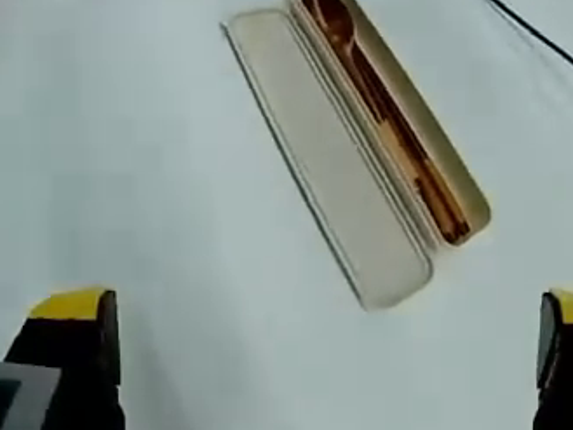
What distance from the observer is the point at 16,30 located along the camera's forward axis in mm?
222

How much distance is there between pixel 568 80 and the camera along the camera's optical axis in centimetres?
33.3

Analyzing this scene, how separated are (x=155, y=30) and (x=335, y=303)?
0.235 metres

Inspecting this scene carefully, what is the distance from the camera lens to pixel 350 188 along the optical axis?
0.237 metres

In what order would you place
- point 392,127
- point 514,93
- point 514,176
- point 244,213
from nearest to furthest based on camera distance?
point 244,213
point 392,127
point 514,176
point 514,93

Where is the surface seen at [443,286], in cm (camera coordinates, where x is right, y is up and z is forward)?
(10.3, -5.2, 23.0)

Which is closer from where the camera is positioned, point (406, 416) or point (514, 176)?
point (406, 416)

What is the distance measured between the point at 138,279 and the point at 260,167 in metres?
0.103

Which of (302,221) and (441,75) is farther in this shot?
(441,75)

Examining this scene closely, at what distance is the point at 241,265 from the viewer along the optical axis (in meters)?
0.213

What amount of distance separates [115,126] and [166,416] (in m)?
0.182

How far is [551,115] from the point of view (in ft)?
0.997

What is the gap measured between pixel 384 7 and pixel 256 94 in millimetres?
167

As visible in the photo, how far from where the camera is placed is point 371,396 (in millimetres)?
203

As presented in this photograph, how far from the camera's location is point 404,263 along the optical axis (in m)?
0.229

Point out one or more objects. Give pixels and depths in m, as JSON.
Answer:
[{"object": "case", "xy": [434, 138], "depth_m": 0.245}, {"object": "wooden spoon", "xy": [330, 33], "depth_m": 0.258}, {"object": "lid", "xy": [330, 154], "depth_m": 0.242}]

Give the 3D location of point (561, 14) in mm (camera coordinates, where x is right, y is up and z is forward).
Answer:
(430, 289, 389)

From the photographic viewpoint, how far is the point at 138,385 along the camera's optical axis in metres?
0.182
